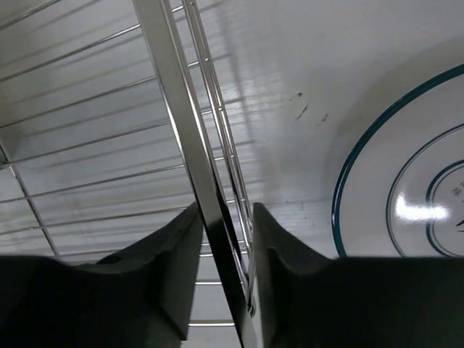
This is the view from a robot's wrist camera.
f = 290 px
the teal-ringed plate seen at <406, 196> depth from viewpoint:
0.18 meters
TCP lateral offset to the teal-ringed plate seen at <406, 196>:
0.11 meters right
